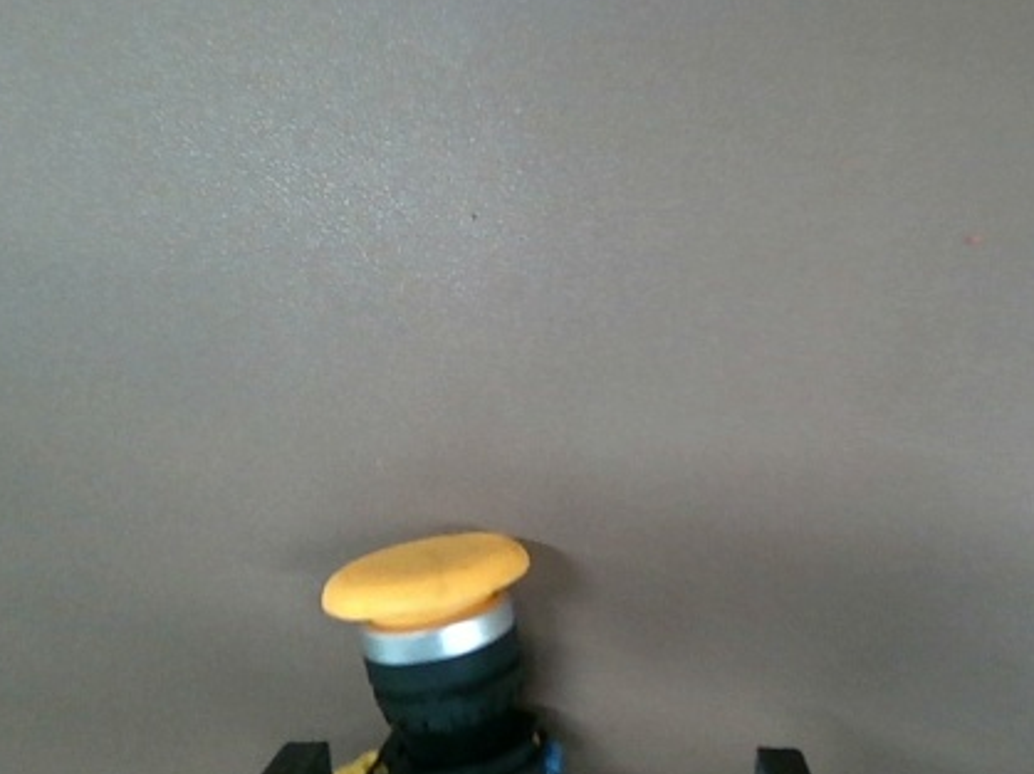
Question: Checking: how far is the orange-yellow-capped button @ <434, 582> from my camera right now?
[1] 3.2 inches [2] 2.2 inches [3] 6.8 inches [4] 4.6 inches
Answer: 3

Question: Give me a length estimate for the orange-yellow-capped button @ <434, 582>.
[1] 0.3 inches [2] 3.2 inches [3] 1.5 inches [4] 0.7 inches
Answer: 3

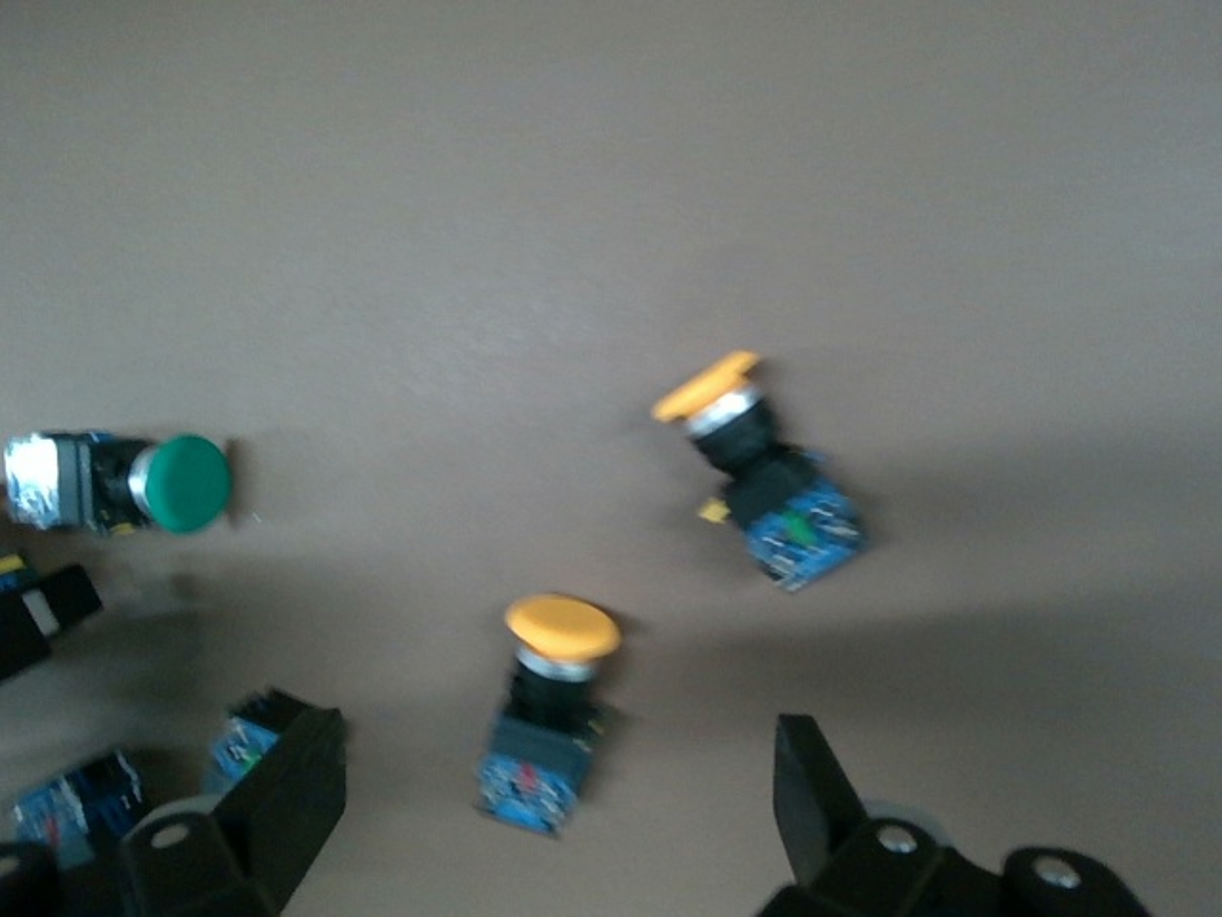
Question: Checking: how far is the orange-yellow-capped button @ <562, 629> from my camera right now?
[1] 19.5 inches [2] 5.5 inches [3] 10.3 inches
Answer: 3

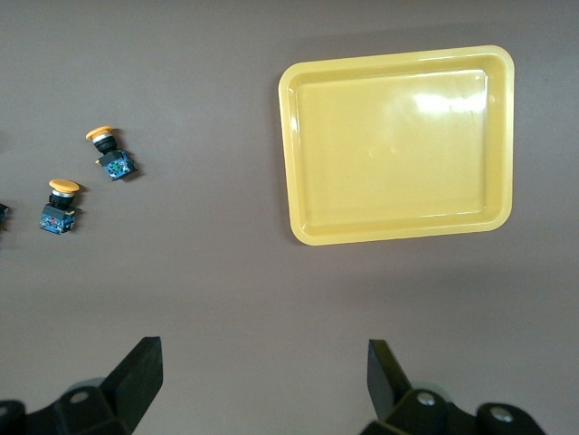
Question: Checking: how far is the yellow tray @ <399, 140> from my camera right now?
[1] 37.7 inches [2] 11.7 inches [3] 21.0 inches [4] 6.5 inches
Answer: 3

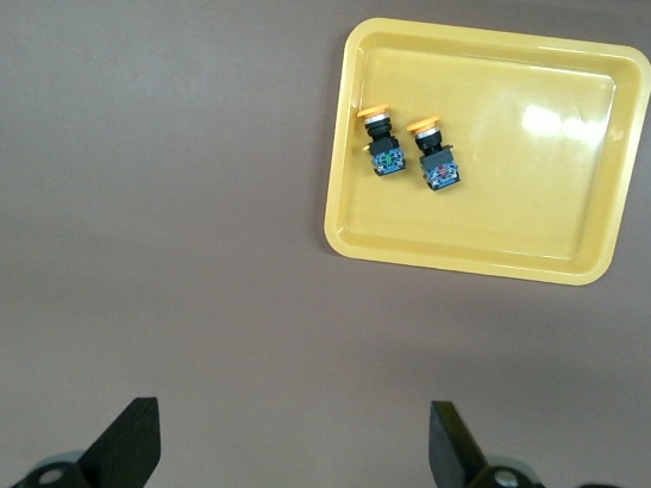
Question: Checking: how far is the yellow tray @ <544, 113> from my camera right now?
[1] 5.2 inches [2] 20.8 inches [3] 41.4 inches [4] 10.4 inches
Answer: 2

